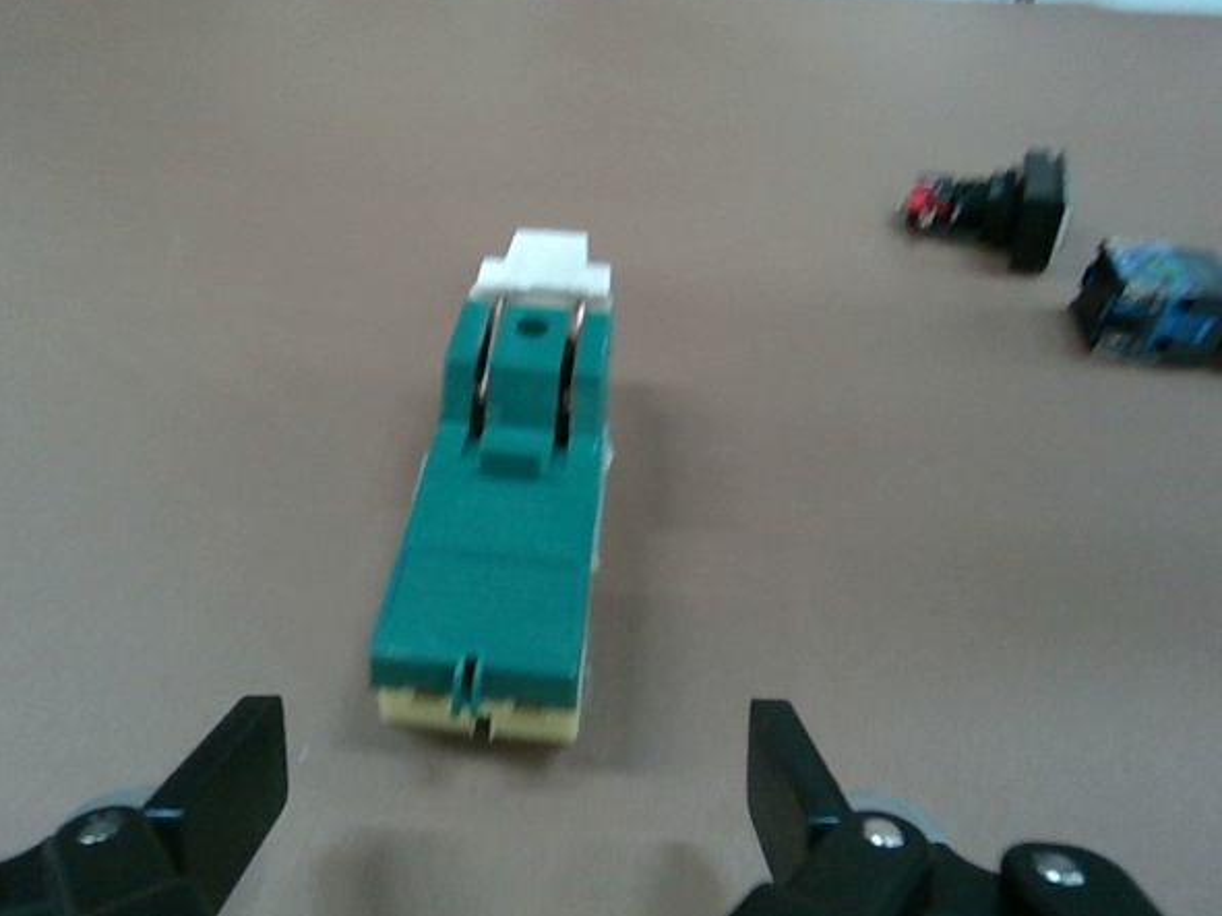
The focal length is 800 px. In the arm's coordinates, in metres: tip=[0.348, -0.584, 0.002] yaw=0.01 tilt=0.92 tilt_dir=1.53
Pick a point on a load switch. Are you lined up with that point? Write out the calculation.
Load switch: at (505, 522)
Where the gripper would land if lowered straight down: (516, 771)
Error right in the image ≈ -0.005 m
Error up in the image ≈ 0.044 m
Image right, in the arm's axes = (cos(yaw), sin(yaw)) = (cos(0.01), sin(0.01)) = (1.000, 0.010)
Image up, in the arm's axes = (-sin(yaw), cos(yaw)) = (-0.010, 1.000)
Move = error right × image right + error up × image up = -0.005 × (1.000, 0.010) + 0.044 × (-0.010, 1.000) = (-0.005, 0.044) m
New position = tip + move = (0.348, -0.584) + (-0.005, 0.044) = (0.343, -0.540) m
Length of the move = √((-0.005)² + 0.044²) = 0.044 m
Lined up (within 0.02 m)? 0.044 ≥ 0.02, so no
